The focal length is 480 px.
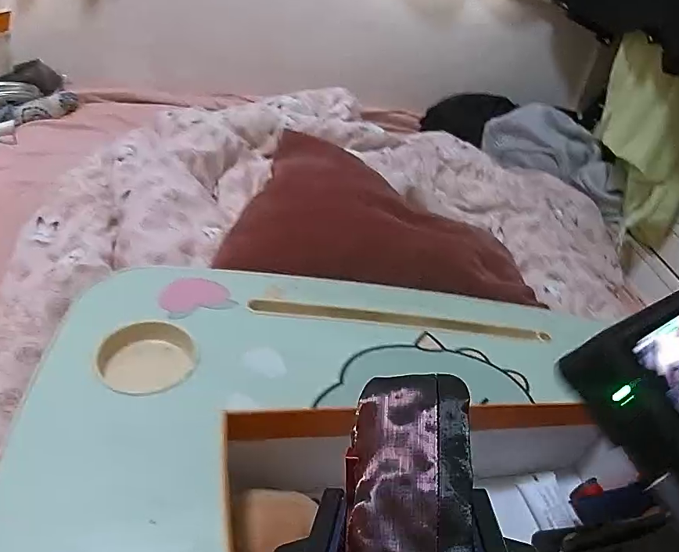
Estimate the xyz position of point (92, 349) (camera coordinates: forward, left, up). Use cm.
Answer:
(31.9, 18.2, -4.4)

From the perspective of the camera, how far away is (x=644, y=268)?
0.990 m

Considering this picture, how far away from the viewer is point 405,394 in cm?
11.1

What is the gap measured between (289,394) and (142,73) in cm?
134.3

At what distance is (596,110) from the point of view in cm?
121.3

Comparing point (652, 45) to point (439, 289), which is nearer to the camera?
point (439, 289)

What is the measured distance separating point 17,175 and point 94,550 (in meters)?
0.970

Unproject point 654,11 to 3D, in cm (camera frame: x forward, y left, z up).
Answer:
(74.7, -61.2, 60.9)

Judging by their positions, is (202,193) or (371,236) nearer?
(371,236)

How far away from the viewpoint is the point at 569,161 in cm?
114.4

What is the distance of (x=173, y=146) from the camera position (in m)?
0.815

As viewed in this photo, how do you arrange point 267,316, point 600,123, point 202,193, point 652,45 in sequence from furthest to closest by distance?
point 600,123 > point 652,45 > point 202,193 > point 267,316

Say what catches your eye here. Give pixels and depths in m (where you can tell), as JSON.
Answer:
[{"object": "dark pouch", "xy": [409, 500], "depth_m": 0.092}, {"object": "mint tabletop", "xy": [91, 485], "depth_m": 0.227}, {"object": "box", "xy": [325, 416]}]

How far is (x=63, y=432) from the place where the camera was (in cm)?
25.5

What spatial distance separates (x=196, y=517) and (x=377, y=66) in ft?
4.428

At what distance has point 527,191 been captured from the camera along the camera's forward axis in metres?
1.018

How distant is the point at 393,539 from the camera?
87 mm

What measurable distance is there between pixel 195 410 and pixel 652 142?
41.32 inches
